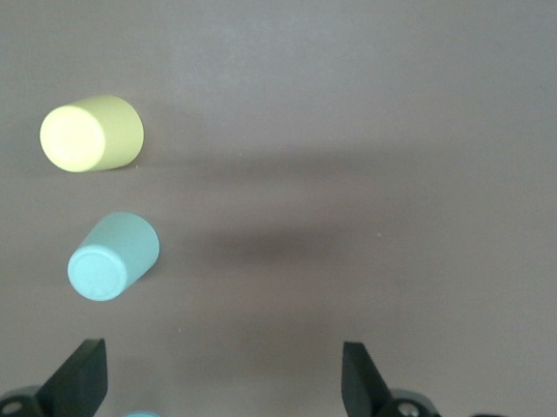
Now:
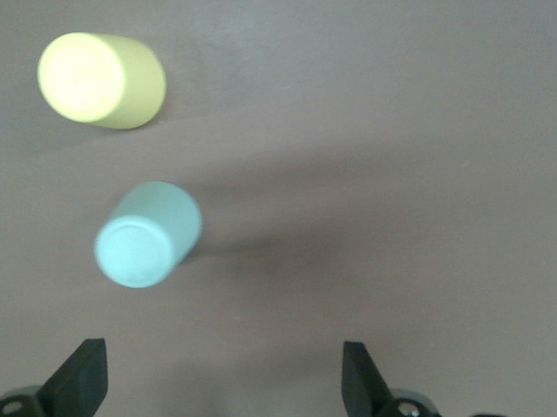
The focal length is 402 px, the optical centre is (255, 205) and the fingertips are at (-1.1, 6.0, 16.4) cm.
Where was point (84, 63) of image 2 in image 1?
[74, 130]
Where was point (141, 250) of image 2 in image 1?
[102, 273]
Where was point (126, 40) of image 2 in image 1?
[114, 104]
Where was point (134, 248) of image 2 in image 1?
[96, 271]
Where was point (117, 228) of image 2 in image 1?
[85, 253]
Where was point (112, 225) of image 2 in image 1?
[82, 250]
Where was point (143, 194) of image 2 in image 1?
[113, 223]
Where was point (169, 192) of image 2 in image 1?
[133, 226]
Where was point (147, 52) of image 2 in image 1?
[131, 111]
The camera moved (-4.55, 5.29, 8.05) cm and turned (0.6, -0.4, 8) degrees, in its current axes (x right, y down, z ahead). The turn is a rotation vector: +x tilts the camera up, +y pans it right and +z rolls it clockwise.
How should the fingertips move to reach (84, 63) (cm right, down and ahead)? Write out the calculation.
Match in image 1: (74, 130)
Lens distortion: small
Corrected for the turn = (74, 130) rotated by (-0.6, 0.4, -8) degrees = (69, 160)
Parallax in y = 160 - 63 = 97 px
Pixels from centre = 160 - 205 = -45 px
Depth = (focal length * move down - pixels from centre * move ahead) / parallax = (402 * 5.29 - (-45) * 8.05) / 97 = (2126.58 - (-362.25)) / 97 = 2488.83 / 97 = 25.7 cm
Right of the camera = (x - centre x) * depth / focal length = (84 - 255) * 25.7 / 402 = -10.9 cm
Down from the camera = (y - centre y) * depth / focal length = (63 - 205) * 25.7 / 402 = -9.1 cm
From the fingertips = (right, down, depth) - fingertips = (-10.9, -9.1, 25.7) - (-1.1, 6.0, 16.4) = (-9.8, -15.1, 9.3) cm
Between the fingers? no
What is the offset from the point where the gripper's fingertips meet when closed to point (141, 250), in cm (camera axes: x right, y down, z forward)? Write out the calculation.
Match in image 1: (102, 273)
Lens distortion: small
Corrected for the turn = (102, 273) rotated by (-0.6, 0.4, -8) degrees = (116, 298)
Parallax in y = 298 - 250 = 48 px
Pixels from centre = 298 - 205 = 93 px
Depth = (focal length * move down - pixels from centre * move ahead) / parallax = (402 * 5.29 - 93 * 8.05) / 48 = (2126.58 - 748.65) / 48 = 1377.93 / 48 = 28.7 cm
Right of the camera = (x - centre x) * depth / focal length = (141 - 255) * 28.7 / 402 = -8.1 cm
Down from the camera = (y - centre y) * depth / focal length = (250 - 205) * 28.7 / 402 = 3.2 cm
From the fingertips = (right, down, depth) - fingertips = (-8.1, 3.2, 28.7) - (-1.1, 6.0, 16.4) = (-7.0, -2.8, 12.3) cm
Between the fingers? no
